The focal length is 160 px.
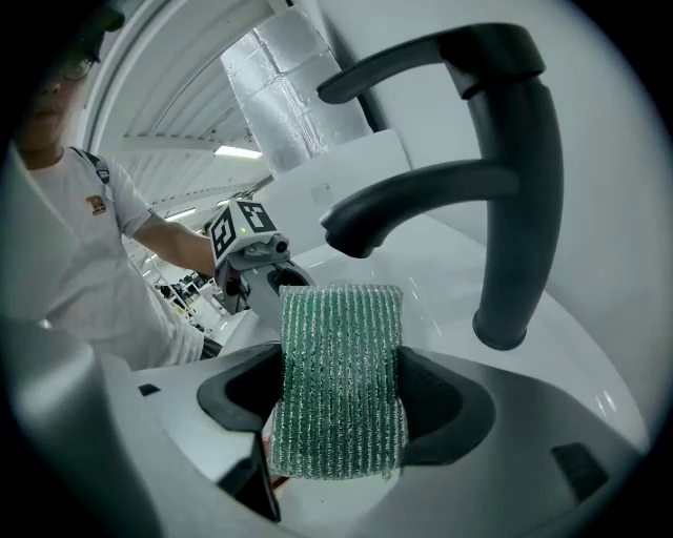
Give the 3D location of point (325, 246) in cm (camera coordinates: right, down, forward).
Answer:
(-3.6, -6.7, 45.4)

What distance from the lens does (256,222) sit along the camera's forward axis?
0.192 metres

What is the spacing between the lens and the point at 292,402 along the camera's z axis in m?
0.074

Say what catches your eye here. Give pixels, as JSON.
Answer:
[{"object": "faucet", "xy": [504, 180]}]

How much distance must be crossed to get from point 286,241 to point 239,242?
0.238ft

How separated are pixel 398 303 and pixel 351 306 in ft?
0.098

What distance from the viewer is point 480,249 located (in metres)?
0.159

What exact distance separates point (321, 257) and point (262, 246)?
0.217 meters

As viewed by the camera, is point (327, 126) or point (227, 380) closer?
point (227, 380)

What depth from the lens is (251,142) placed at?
230.9 cm

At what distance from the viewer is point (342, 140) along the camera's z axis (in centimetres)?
39.7

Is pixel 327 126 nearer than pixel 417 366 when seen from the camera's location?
No

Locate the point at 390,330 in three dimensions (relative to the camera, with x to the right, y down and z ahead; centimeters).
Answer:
(3.3, 3.8, 9.2)

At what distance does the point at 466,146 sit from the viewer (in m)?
0.156

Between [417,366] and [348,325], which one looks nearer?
[417,366]

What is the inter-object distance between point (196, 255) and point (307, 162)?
14.52 inches

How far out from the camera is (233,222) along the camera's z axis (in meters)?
0.161

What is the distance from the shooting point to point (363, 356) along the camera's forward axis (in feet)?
0.282
